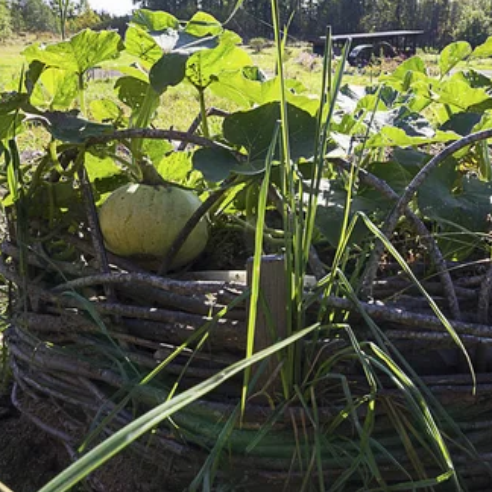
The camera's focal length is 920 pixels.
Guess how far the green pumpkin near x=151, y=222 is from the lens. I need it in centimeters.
218.8 centimeters

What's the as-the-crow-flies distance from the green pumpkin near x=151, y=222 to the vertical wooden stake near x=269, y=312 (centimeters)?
36.2 centimeters

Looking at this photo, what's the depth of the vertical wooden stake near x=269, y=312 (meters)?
2.103 meters

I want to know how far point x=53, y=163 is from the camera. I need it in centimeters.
220.1 centimeters

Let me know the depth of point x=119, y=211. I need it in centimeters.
219.2 centimeters

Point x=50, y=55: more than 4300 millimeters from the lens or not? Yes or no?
no

